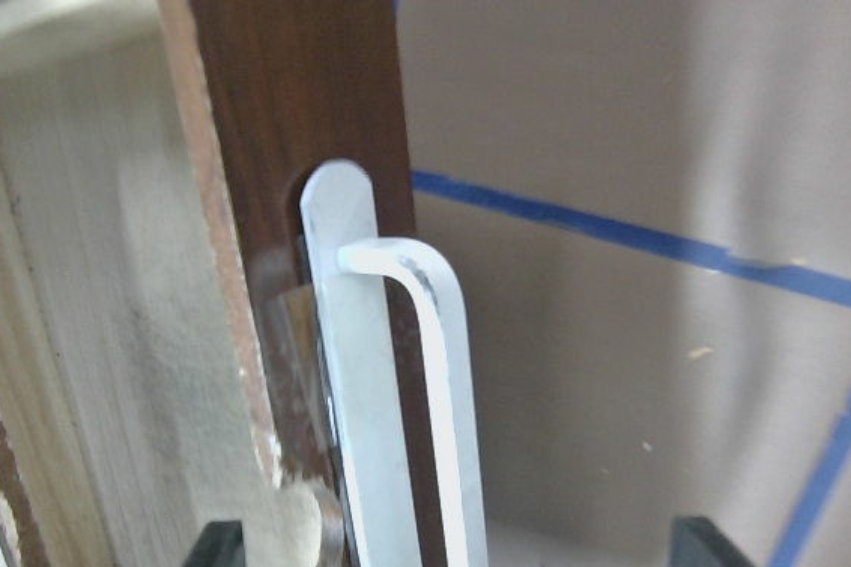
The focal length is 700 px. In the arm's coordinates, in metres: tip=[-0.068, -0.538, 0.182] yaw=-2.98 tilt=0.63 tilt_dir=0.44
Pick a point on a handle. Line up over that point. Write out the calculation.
Handle: at (408, 480)
Going straight down, the gripper lands at: (684, 321)
Error right in the image ≈ -0.031 m
Error up in the image ≈ -0.009 m
Image right, in the arm's axes = (cos(yaw), sin(yaw)) = (cos(-2.98), sin(-2.98)) = (-0.987, -0.161)
Image up, in the arm's axes = (-sin(yaw), cos(yaw)) = (0.161, -0.987)
Move = error right × image right + error up × image up = -0.031 × (-0.987, -0.161) + (-0.009) × (0.161, -0.987) = (0.029, 0.014) m
Goal = tip + move = (-0.068, -0.538) + (0.029, 0.014) = (-0.039, -0.524) m
Distance to move = √(0.029² + 0.014²) = 0.032 m
Lined up already (within 0.02 m)? 0.032 ≥ 0.02, so no
